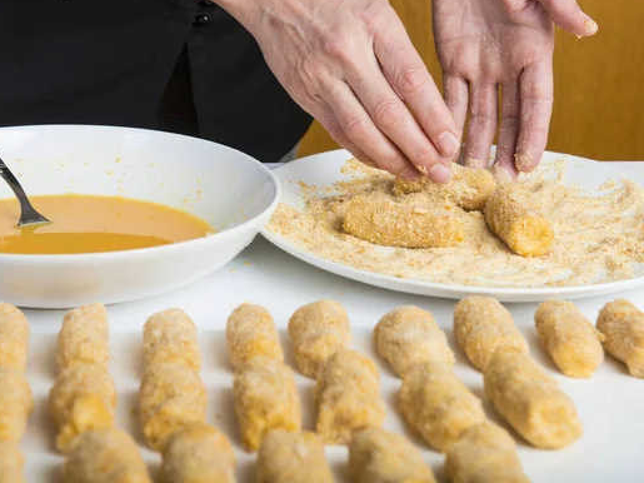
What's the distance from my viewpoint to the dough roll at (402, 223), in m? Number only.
0.74
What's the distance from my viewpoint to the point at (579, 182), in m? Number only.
0.85
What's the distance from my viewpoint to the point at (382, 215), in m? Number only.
0.74
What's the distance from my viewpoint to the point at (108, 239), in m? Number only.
0.71
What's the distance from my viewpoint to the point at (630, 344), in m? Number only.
0.62
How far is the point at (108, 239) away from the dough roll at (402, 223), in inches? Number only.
6
